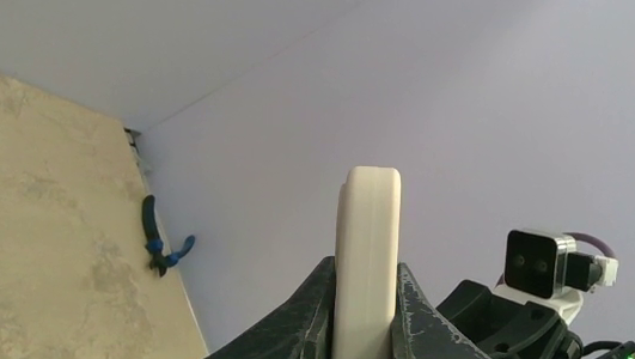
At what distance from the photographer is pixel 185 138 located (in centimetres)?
98.9

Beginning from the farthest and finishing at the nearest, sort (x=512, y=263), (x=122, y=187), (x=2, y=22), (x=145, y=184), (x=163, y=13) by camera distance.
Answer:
(x=145, y=184) → (x=122, y=187) → (x=163, y=13) → (x=2, y=22) → (x=512, y=263)

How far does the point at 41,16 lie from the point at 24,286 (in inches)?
13.07

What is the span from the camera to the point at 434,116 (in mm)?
834

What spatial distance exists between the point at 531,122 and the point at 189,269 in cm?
63.0

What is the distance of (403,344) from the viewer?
3.40 inches

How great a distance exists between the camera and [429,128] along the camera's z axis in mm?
833

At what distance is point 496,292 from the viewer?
331mm

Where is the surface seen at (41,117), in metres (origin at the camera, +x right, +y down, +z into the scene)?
(-0.378, -0.085, 0.777)

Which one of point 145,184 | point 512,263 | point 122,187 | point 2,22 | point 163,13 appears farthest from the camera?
point 145,184

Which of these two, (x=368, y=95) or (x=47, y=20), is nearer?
(x=47, y=20)

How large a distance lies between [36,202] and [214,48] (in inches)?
14.07

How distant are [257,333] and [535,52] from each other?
0.827 meters

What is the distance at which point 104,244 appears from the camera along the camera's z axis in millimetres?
753

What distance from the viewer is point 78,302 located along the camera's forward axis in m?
0.657

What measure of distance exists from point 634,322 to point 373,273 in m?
0.746

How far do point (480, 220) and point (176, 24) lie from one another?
544 mm

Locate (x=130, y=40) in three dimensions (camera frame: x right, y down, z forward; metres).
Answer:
(-0.264, -0.200, 0.788)

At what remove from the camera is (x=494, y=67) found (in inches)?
32.06

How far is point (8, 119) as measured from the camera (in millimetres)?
718

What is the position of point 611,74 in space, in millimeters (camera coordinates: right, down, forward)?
(462, -165, 748)

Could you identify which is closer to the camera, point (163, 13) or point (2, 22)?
point (2, 22)

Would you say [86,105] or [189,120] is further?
[189,120]
